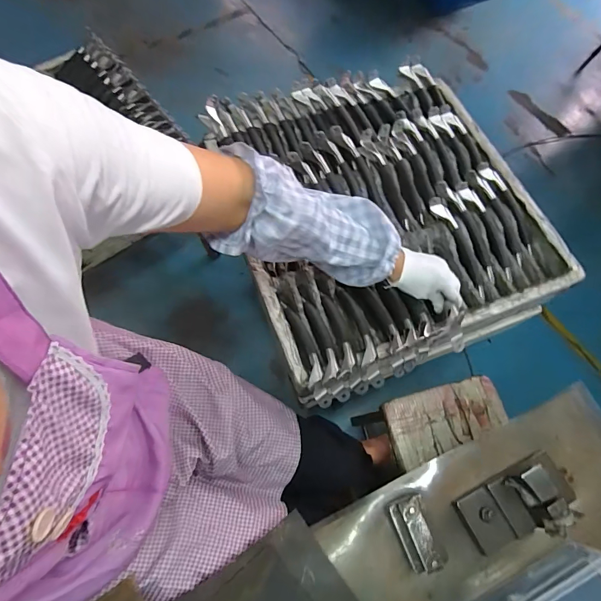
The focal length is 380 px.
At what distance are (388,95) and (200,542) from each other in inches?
35.26

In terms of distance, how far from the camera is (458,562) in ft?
1.354

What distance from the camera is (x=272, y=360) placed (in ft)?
4.568

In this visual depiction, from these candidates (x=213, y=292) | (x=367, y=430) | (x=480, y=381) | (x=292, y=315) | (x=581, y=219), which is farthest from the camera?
(x=581, y=219)

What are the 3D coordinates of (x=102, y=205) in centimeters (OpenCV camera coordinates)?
(-13.6, -6.4, 27.5)

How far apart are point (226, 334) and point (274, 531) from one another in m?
0.995

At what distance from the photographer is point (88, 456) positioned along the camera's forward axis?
29.6 centimetres

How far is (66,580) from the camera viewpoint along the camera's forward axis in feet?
1.263

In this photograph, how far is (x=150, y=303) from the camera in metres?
1.366

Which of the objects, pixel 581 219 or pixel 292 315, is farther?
pixel 581 219

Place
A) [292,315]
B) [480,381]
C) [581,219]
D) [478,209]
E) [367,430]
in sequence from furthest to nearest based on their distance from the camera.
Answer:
[581,219] > [367,430] > [480,381] > [478,209] > [292,315]

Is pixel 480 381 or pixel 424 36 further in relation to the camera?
pixel 424 36

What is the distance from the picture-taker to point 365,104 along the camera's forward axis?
0.823 m

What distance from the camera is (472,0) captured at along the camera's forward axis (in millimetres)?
2166

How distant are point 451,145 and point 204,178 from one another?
2.038 feet

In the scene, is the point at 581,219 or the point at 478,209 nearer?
the point at 478,209

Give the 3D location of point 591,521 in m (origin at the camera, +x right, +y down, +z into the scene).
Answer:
(0.349, 0.265, 0.427)

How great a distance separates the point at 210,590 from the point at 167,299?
106.9 cm

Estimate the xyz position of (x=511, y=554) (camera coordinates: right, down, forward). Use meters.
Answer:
(0.241, 0.291, 0.410)

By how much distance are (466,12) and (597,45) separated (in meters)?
0.729

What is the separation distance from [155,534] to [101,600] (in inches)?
3.08

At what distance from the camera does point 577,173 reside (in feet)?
5.506

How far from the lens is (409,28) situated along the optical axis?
217.6 centimetres
